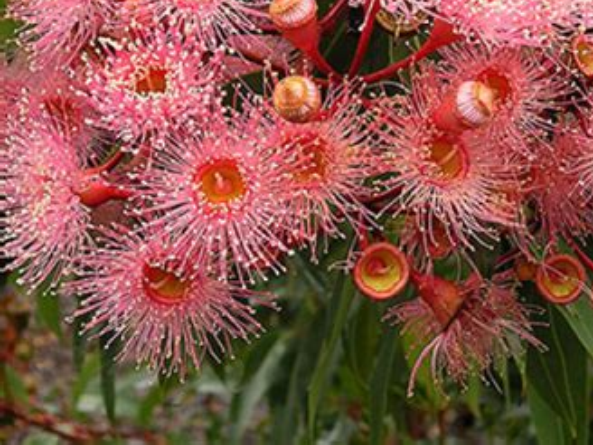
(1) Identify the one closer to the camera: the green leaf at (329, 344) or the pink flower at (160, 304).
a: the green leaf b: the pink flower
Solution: b
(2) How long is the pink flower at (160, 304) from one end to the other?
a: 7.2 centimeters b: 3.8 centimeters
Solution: b
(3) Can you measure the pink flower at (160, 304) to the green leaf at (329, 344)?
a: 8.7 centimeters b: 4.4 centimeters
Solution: a
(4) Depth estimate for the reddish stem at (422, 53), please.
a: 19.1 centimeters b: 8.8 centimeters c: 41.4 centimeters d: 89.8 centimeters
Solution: c
